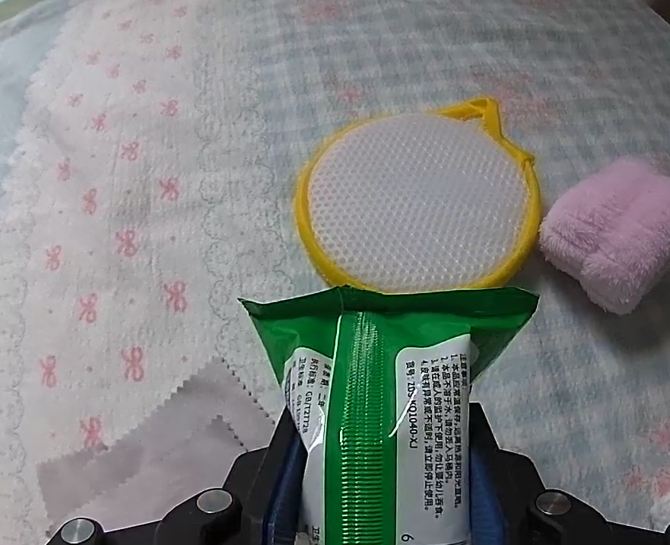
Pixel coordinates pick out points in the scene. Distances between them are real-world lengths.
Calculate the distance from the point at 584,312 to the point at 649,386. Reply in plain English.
1.8 in
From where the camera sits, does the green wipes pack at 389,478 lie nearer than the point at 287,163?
yes
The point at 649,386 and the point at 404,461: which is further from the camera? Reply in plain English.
Probably the point at 649,386.
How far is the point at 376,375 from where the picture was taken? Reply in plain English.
It's about 4.0 in away.
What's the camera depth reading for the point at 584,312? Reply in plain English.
Approximately 7.4 in.
